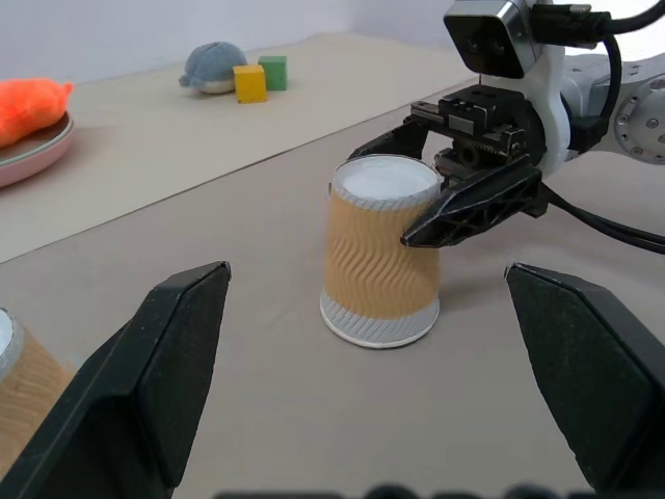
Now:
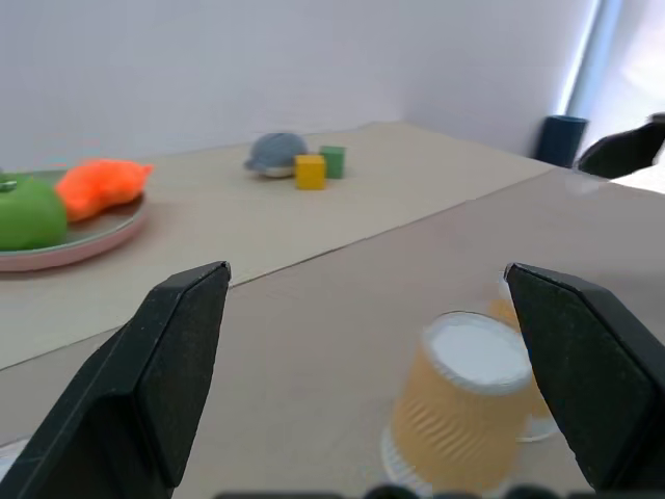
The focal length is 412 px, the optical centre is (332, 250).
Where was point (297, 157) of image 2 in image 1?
[235, 68]
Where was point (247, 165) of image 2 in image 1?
[183, 82]
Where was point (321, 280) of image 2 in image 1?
[265, 186]
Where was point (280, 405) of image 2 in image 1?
[225, 300]
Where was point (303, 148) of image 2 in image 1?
[242, 58]
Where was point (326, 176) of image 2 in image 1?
[268, 87]
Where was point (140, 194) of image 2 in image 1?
[63, 117]
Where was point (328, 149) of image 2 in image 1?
[268, 58]
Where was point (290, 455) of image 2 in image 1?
[237, 341]
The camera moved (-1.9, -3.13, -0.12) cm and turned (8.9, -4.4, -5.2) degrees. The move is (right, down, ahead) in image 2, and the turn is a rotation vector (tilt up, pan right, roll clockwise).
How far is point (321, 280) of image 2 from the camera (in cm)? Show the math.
In image 1: (265, 186)
Lens distortion: small
With the camera's turn undone = (265, 186) rotated by (-8.9, 4.4, 5.2) degrees = (301, 246)
Disparity in y = 246 − 280 = -34 px
Pixels from centre = 246 − 250 = -4 px
Depth = (focal length × move down − pixels from centre × move ahead) / disparity = (412 × (-3.13) − (-4) × (-0.12)) / (-34) = (-1289.56 − 0.48) / (-34) = -1290.04 / (-34) = 37.9 cm
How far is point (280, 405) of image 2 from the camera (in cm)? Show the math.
In image 1: (225, 300)
Lens distortion: small
With the camera's turn undone = (225, 300) rotated by (-8.9, 4.4, 5.2) degrees = (249, 356)
Disparity in y = 356 − 405 = -49 px
Pixels from centre = 356 − 250 = 106 px
Depth = (focal length × move down − pixels from centre × move ahead) / disparity = (412 × (-3.13) − 106 × (-0.12)) / (-49) = (-1289.56 − (-12.72)) / (-49) = -1276.84 / (-49) = 26.1 cm
